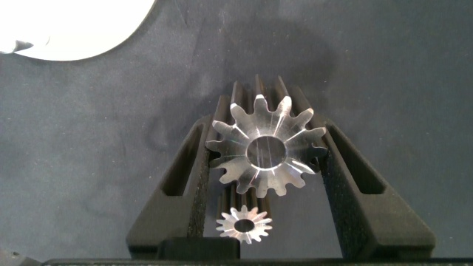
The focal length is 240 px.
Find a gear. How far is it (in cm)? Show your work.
Position in the image: (244, 226)
Edges: (216, 220), (271, 228)
Size in the image = sqrt((271 - 216)^2 + (228 - 220)^2) = 56 px
Actual size: about 4.1 cm
Distance from the camera = focal length * actual size / size in the image = 240 * 4.1 / 56 = 17.6 cm
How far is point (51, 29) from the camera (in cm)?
12.8
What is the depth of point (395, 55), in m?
0.142
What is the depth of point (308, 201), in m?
0.199
